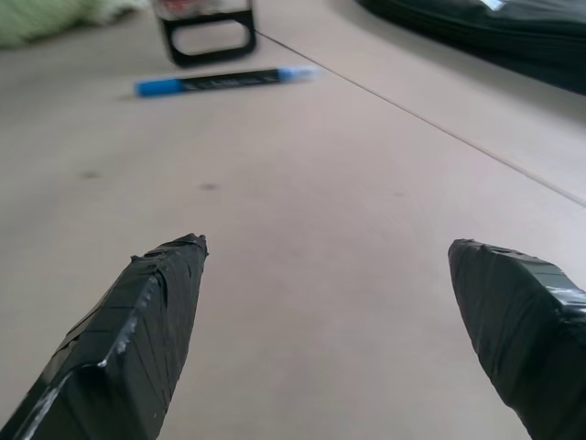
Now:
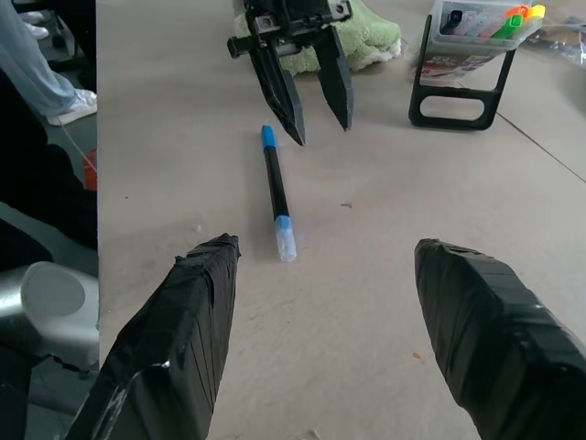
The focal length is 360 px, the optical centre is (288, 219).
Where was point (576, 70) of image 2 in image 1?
out of view
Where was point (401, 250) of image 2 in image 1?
[144, 209]
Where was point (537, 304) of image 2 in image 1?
on the gripper
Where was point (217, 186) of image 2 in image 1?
out of view
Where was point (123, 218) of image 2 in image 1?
out of view
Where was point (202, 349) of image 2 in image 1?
on the gripper
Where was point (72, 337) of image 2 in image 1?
out of view
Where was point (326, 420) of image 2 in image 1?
out of view
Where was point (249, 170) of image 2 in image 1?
out of view
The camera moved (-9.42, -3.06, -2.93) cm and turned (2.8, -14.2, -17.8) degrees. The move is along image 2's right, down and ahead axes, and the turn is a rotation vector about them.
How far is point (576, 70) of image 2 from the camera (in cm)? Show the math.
In image 1: out of view, so can't triangulate
Depth by eye ≈ 39.0 cm
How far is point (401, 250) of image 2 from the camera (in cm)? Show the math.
In image 1: (144, 209)
Lens distortion: small
Without the rotation = (144, 209) rotated by (-2.8, 14.2, 17.8) degrees = (245, 199)
Disparity in x = 245 - 401 = -156 px
Pixels from centre = 245 - 288 = -43 px
Depth = (focal length × move right - pixels from centre × move ahead) / disparity = (360 × (-9.42) - (-43) × (-2.93)) / (-156) = (-3391.2 - 125.99) / (-156) = -3517.19 / (-156) = 22.5 cm
